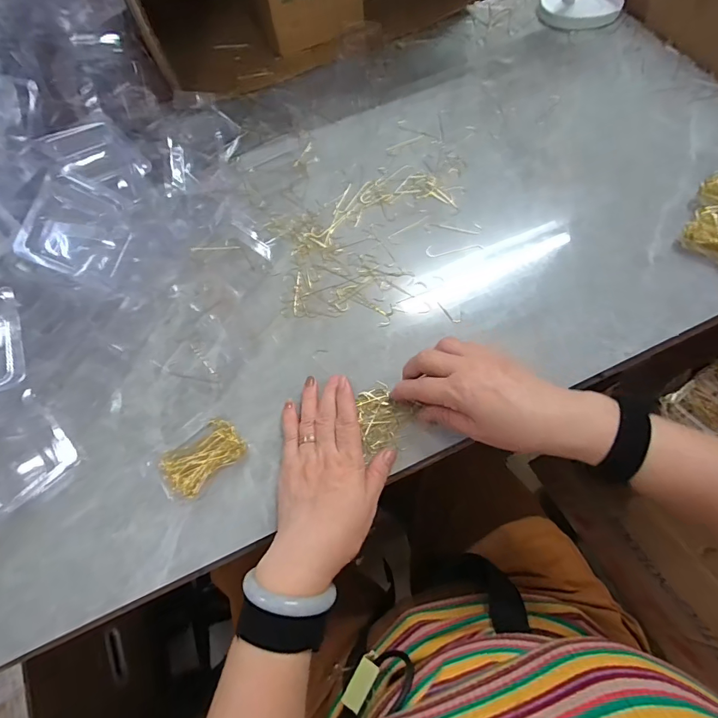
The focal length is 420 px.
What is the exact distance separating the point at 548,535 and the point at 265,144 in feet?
2.01

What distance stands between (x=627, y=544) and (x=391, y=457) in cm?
57.6

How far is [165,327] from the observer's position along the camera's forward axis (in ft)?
1.46

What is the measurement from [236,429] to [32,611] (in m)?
0.21

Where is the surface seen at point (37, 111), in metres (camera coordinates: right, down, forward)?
(-0.357, -0.275, 0.442)

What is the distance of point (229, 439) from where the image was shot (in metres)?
0.38

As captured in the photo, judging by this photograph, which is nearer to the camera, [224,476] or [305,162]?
[224,476]

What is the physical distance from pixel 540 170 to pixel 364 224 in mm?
235

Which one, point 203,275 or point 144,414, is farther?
point 203,275

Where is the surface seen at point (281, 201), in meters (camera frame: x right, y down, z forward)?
(-0.096, -0.195, 0.502)

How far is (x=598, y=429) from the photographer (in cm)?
30.0

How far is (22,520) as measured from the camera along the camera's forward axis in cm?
36.9

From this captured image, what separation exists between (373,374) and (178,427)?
0.640 feet

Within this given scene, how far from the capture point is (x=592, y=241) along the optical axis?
0.47 metres

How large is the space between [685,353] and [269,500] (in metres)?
0.86

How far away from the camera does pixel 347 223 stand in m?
0.49

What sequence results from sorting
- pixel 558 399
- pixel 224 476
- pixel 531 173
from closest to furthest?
1. pixel 558 399
2. pixel 224 476
3. pixel 531 173

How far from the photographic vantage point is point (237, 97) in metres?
0.58

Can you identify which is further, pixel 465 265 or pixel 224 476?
pixel 465 265

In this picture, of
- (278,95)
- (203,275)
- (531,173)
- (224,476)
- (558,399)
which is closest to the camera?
(558,399)

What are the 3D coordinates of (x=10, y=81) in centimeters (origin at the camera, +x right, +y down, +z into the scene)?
(-37.4, -29.8, 42.5)

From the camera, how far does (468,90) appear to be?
0.58 m

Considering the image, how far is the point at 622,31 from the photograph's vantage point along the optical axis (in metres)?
0.64
